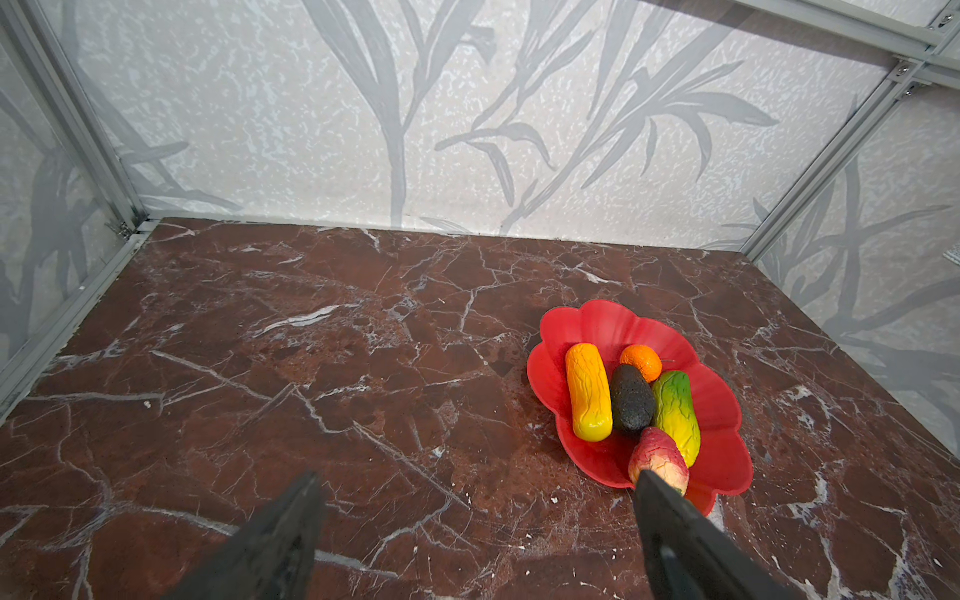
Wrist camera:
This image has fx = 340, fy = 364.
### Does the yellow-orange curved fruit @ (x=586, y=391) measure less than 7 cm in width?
yep

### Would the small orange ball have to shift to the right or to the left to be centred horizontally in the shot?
left

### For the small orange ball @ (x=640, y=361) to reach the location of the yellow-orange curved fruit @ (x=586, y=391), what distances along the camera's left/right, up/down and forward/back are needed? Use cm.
left 8.0 / down 2.5 / back 3.8

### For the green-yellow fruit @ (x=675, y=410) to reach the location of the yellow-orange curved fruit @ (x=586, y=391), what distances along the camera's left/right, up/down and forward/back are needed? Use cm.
left 9.6 / up 1.7 / forward 1.1

